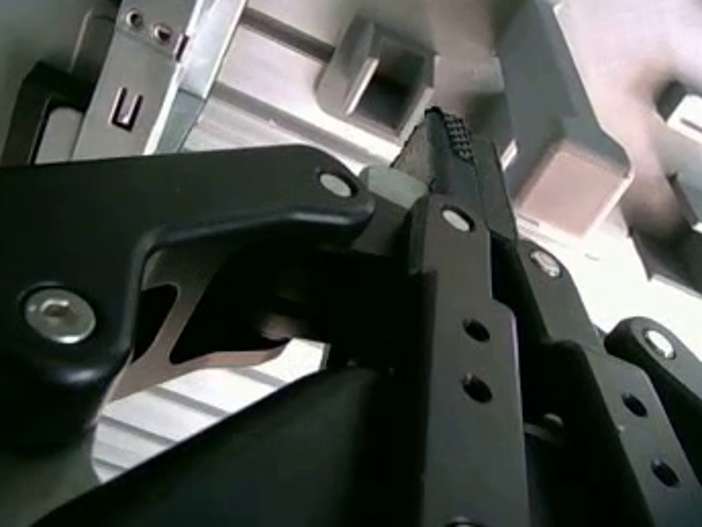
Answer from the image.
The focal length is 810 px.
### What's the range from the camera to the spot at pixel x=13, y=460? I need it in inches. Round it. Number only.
3

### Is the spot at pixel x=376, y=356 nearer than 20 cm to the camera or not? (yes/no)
Yes

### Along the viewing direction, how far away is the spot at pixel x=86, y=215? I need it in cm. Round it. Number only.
9

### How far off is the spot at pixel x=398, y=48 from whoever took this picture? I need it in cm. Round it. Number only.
34

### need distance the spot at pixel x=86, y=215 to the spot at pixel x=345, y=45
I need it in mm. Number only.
281

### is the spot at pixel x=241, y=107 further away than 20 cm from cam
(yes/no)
Yes

